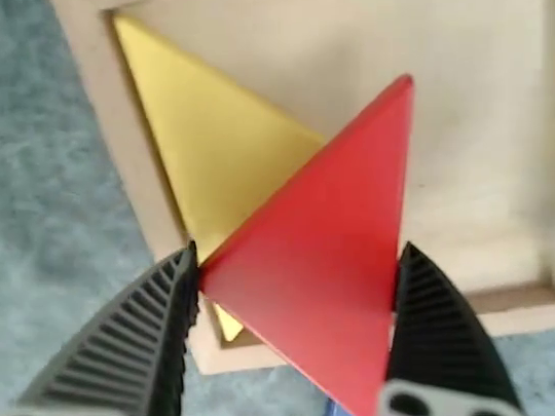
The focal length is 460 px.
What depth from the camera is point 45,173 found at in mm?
131

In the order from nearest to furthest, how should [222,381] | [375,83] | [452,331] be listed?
[452,331] → [375,83] → [222,381]

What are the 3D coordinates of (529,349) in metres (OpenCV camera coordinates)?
(0.083, 0.047, 0.158)

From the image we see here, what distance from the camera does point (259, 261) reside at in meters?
0.110

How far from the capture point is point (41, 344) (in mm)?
162

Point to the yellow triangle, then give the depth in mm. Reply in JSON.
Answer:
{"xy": [198, 140], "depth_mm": 115}

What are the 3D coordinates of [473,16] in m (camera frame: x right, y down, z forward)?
(0.045, -0.044, 0.108)

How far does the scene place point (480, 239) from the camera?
0.445 ft

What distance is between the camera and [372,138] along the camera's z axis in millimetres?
99

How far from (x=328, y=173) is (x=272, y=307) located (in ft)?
0.119

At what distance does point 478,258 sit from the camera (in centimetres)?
13.9

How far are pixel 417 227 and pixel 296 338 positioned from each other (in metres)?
0.048

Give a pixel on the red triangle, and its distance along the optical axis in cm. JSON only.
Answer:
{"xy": [333, 220], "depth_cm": 10.7}

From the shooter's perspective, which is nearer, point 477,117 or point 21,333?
point 477,117

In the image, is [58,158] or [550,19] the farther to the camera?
[58,158]

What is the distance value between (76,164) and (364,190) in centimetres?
8.1

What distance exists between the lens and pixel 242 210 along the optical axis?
12.4 centimetres

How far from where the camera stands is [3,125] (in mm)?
124
